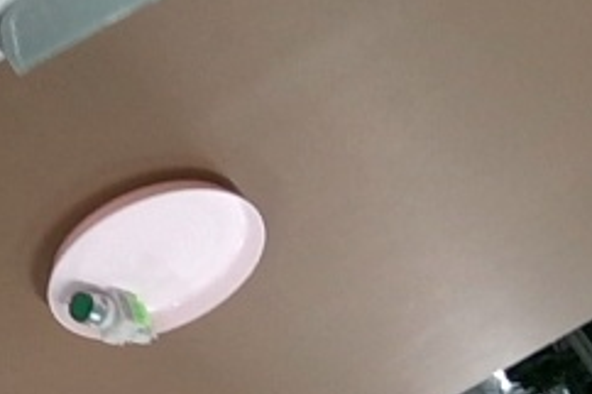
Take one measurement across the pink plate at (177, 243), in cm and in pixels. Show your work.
Physical span ≈ 18.1 cm
Edges: (50, 307), (257, 213)
Span in pixels = √((257 − 50)² + (307 − 213)²) = 227 px
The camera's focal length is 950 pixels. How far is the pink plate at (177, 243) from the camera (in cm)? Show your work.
Distance from the camera = focal length × physical span / span in pixels = 950 × 18.1 / 227 = 75.7 cm
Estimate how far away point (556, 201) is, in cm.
96.7
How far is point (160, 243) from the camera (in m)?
0.75
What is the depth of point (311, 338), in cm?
100.3
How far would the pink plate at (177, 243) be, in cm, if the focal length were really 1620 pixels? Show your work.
Distance from the camera = focal length × physical span / span in pixels = 1620 × 18.1 / 227 = 129.2 cm
